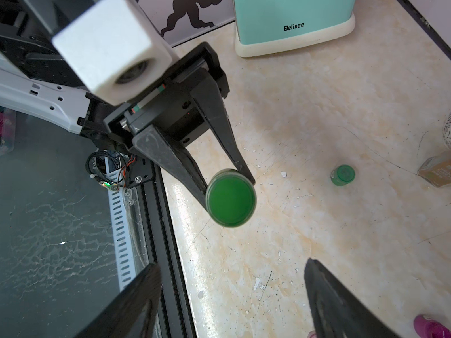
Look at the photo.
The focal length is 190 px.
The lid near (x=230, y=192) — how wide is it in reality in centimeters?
3.2 cm

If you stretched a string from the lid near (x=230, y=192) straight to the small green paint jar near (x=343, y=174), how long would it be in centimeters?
31.8 cm

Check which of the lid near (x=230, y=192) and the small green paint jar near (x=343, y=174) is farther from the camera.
the small green paint jar

